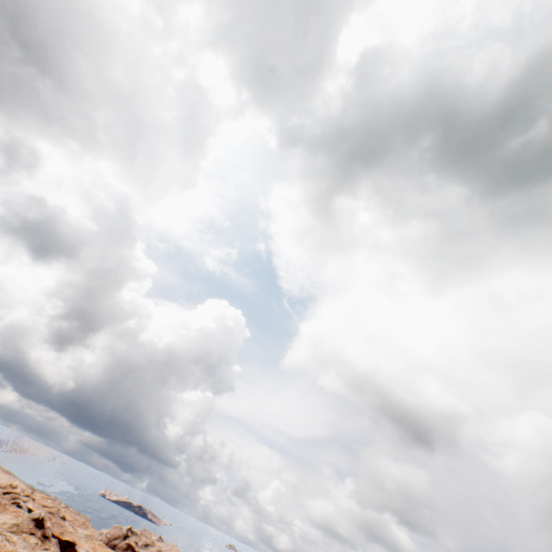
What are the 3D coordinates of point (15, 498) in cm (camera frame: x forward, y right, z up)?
(5450, -5152, -4403)

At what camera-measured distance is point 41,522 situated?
47.7m

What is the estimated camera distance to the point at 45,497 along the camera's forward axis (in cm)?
6681

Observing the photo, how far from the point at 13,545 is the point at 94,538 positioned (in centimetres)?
5207

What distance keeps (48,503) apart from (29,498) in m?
10.2

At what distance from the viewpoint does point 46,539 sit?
153 ft

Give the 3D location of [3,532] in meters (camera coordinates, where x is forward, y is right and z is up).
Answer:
(39.22, -38.67, -36.46)

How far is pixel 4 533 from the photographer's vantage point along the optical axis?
128 feet

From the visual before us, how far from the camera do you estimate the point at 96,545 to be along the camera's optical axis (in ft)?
200

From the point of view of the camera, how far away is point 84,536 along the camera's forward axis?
66125 mm

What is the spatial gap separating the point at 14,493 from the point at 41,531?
15403mm

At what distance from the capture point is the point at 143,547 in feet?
258

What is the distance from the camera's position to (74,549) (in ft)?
178

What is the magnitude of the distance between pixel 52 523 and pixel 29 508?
1122 cm

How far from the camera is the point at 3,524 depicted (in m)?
44.3

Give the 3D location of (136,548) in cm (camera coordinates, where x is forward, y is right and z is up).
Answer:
(7281, -3675, -7179)
